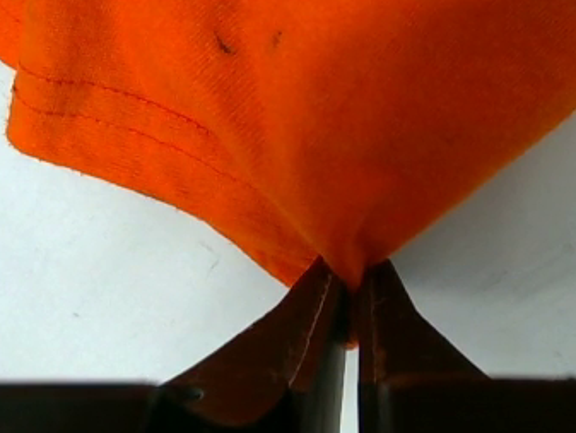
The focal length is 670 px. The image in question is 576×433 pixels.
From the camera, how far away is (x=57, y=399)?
0.120 feet

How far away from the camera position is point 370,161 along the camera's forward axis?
0.407ft

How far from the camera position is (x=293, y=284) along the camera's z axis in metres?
0.124

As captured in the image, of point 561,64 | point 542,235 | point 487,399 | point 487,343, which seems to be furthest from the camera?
point 487,343

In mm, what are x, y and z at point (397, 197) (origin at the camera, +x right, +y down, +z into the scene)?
(21, -4, 126)

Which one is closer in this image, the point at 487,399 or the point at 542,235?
the point at 487,399

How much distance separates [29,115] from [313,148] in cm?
6.6

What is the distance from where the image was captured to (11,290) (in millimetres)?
207

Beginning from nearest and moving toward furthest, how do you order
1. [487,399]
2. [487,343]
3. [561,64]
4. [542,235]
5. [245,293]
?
[487,399] < [561,64] < [542,235] < [487,343] < [245,293]

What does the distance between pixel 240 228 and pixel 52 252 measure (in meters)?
0.065

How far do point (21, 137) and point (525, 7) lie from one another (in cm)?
11.2

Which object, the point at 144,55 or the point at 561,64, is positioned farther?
the point at 144,55

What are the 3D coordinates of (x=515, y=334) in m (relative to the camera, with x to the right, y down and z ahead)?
(0.051, 0.026, 0.144)

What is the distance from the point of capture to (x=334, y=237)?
0.436ft

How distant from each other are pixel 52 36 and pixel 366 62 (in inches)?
2.62

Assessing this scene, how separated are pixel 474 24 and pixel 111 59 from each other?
75 millimetres

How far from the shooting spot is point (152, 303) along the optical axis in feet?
0.611

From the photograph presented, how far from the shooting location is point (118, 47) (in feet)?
0.453

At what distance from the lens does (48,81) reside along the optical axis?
146 millimetres

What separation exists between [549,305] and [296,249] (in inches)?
2.20

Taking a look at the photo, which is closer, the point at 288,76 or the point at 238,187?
the point at 288,76

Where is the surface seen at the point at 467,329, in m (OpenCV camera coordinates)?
(0.041, 0.026, 0.149)

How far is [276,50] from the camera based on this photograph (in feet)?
0.402
